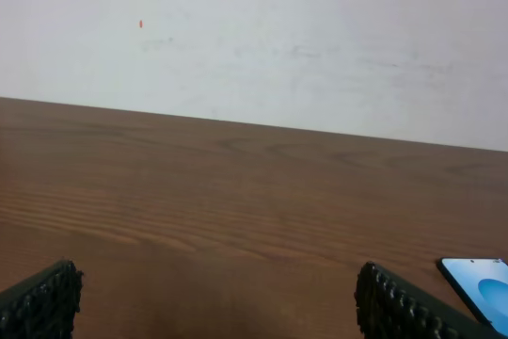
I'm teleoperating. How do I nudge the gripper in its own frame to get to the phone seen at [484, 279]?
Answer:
26.9 centimetres to the right, 16.4 centimetres down, 15.8 centimetres forward
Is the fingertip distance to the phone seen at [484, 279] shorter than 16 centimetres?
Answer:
No
